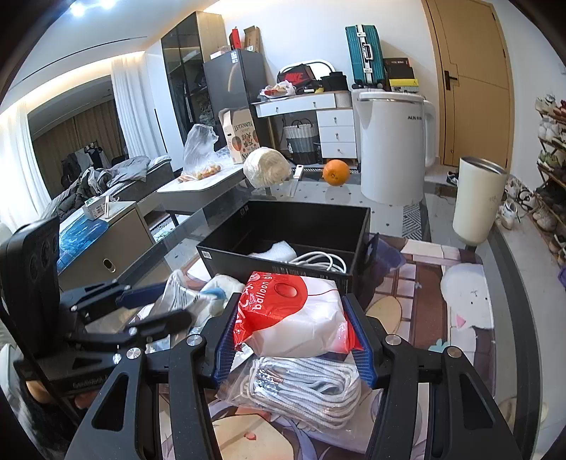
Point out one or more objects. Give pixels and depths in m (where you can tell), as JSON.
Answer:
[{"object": "white cable", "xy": [320, 260]}, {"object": "white plush toy", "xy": [218, 292]}, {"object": "wrapped white ball", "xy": [267, 172], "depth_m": 0.535}, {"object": "red-and-white balloon bag", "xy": [294, 315], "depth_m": 0.090}, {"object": "printed mat", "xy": [425, 283], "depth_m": 0.229}, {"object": "white appliance", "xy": [391, 145], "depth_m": 0.335}]

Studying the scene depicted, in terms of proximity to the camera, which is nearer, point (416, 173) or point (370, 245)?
point (370, 245)

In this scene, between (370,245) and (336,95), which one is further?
(336,95)

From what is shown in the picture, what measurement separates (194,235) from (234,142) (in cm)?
93.5

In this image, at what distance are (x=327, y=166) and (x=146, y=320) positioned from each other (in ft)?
1.518

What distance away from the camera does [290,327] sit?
0.086 m

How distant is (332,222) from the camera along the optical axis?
276 mm

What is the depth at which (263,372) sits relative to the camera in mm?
160

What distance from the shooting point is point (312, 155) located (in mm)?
2061

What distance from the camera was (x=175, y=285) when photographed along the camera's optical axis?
172mm

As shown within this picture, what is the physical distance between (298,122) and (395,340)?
2.516 meters

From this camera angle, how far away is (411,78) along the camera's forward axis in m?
1.208

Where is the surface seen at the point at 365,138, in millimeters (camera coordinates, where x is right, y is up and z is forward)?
(140, 208, 372)

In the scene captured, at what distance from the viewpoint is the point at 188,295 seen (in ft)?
0.510

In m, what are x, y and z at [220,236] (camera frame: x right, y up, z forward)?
(-0.093, 0.011, 0.268)

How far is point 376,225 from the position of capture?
0.348 metres

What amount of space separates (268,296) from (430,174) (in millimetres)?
2090

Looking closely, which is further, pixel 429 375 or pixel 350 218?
pixel 350 218
